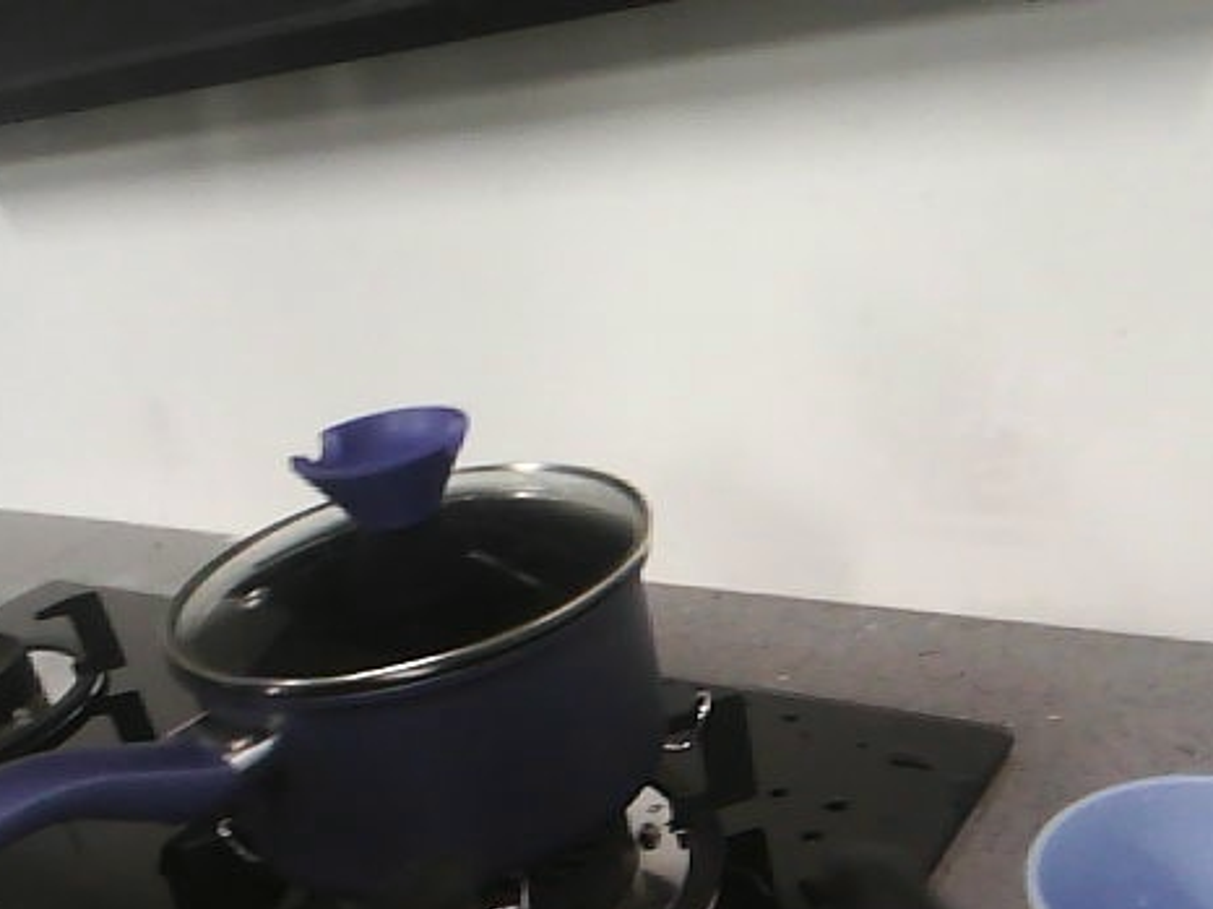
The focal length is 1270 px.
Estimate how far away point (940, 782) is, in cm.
51.4
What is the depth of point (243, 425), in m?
0.884
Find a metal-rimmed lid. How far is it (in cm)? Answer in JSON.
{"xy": [506, 519], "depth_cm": 47.2}
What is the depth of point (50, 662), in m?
0.759
